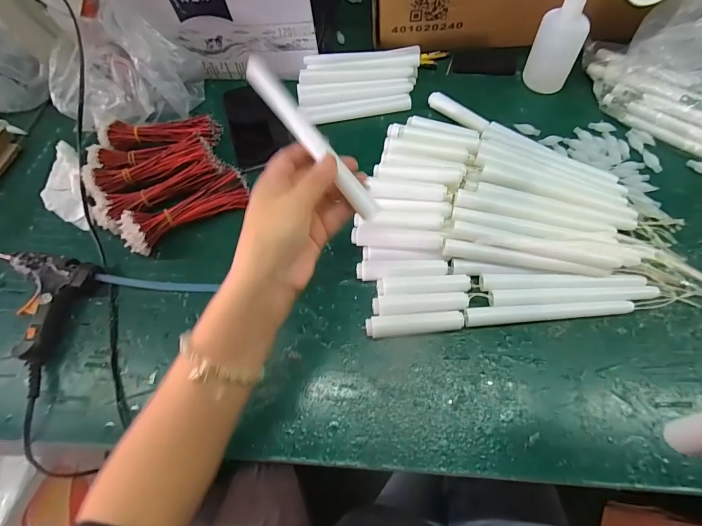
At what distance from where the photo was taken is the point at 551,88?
0.473 m

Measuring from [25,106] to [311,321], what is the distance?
1.763 feet

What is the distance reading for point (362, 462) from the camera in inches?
11.86

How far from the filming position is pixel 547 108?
1.545 feet

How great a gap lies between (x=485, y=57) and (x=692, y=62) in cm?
23.1

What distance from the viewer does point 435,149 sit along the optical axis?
15.38 inches

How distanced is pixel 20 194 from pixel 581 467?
680mm

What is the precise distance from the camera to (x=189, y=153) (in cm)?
43.4

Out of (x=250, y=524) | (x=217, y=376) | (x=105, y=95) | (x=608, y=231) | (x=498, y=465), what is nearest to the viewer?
(x=217, y=376)

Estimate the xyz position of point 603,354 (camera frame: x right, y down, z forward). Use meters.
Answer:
(0.224, 0.081, 0.325)

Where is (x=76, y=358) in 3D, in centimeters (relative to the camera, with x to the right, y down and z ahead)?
(-27.3, 9.6, 36.5)

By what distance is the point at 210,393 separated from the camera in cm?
24.1

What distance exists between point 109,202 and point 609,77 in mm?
612

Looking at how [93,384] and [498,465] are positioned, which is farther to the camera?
[93,384]

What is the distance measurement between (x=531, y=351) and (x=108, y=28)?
0.562m

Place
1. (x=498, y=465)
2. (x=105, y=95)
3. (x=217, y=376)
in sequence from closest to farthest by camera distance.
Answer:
1. (x=217, y=376)
2. (x=498, y=465)
3. (x=105, y=95)

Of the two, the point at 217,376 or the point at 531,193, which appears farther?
the point at 531,193

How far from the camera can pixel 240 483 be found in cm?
91.5

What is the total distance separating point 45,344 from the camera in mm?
364

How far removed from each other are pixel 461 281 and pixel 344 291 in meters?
0.116

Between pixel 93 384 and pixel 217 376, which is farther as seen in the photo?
pixel 93 384

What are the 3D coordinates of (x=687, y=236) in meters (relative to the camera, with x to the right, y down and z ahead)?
(0.342, -0.027, 0.372)

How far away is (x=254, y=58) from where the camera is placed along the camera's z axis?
0.911 ft
